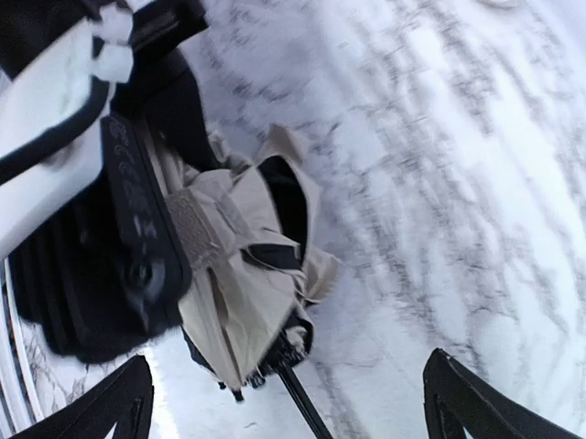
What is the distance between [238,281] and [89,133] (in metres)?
0.072

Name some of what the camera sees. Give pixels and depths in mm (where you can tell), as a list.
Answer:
- fabric (243, 274): 107 mm
- thin black shaft (302, 407)

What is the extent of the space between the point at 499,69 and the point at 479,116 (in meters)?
0.083

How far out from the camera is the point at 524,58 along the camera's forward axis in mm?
257

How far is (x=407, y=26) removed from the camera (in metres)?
0.242

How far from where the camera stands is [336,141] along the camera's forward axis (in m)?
0.207

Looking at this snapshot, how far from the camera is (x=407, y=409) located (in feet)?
0.566

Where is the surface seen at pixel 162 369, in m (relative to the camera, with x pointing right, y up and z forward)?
(-0.074, -0.091, 0.166)

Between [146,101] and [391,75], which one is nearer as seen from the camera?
[146,101]

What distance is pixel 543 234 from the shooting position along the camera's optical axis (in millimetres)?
210

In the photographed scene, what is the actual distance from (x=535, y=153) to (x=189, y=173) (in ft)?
0.965

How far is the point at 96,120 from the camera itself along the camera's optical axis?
0.044m

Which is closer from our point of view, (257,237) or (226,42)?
(257,237)

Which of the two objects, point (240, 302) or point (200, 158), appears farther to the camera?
point (200, 158)

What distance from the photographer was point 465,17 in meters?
0.258

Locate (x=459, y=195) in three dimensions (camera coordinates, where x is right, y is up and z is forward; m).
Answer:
(0.128, 0.017, 0.208)

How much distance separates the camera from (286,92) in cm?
21.2
